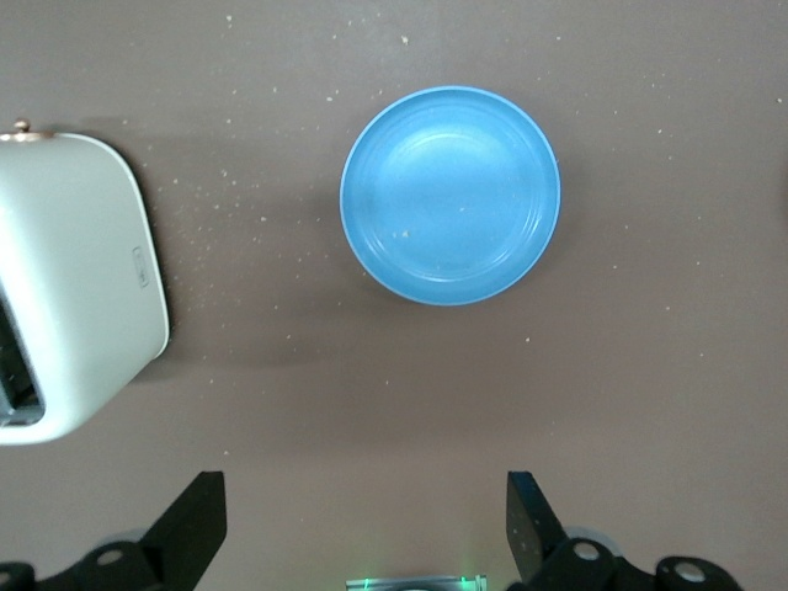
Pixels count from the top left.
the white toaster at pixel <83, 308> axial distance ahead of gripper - 0.202m
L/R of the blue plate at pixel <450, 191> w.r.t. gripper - right
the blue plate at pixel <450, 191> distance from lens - 0.445m
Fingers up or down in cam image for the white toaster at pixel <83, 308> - up
